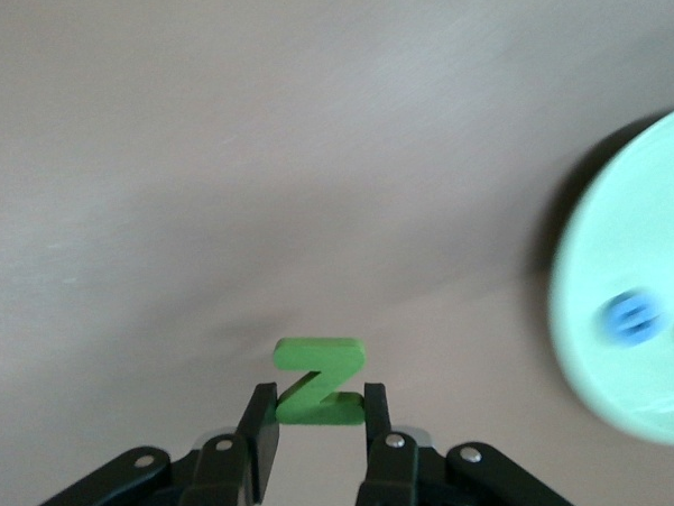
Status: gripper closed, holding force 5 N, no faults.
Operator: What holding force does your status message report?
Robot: 5 N
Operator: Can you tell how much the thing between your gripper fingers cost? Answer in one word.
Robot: Unknown
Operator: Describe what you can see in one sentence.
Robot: My black gripper fingers hold a green Z-shaped piece above a plain greyish surface, with a mint-green round plate carrying a small blurry blue object at the right edge.
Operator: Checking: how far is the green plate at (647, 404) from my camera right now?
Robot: 255 mm
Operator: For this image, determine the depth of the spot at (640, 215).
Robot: 242 mm
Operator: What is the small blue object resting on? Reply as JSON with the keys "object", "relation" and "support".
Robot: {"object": "small blue object", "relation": "on", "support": "mint-green round plate"}
